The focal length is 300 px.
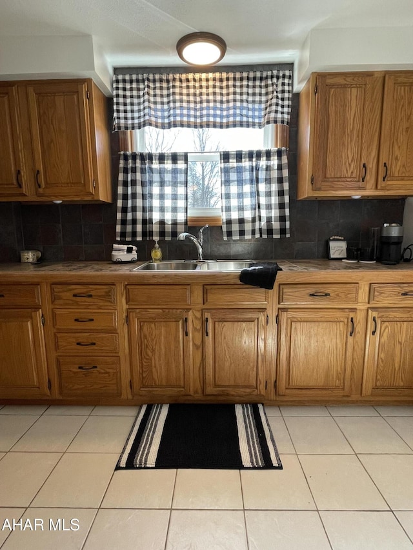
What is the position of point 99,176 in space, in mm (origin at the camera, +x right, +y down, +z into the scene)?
(-762, -700, 2156)

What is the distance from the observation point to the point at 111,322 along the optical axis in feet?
6.41

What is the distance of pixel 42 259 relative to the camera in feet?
8.18

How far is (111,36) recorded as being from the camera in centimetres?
192

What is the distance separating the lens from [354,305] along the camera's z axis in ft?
6.23

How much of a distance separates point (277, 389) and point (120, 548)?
3.92 feet

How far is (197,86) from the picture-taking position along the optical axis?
7.34 ft

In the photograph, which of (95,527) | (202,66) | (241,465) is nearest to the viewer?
(95,527)

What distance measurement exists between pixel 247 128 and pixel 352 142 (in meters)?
0.77

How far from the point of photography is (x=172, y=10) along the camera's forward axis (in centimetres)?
168

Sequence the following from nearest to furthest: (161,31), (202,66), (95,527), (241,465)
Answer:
1. (95,527)
2. (241,465)
3. (161,31)
4. (202,66)

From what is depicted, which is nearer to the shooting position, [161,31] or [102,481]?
[102,481]

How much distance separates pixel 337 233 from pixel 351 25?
134 centimetres

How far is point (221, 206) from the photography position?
7.89 feet

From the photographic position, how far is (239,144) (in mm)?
2418

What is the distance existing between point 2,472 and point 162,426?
824mm

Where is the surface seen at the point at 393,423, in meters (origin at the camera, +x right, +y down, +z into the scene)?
(1.15, 0.91, 1.86)

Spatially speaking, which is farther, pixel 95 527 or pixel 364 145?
pixel 364 145

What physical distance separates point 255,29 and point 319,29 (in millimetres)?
402

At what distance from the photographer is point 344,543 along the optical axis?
117cm

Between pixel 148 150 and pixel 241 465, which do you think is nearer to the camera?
pixel 241 465

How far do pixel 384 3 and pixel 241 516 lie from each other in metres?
2.68

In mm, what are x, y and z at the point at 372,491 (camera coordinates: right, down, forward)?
(762, 995, 1391)
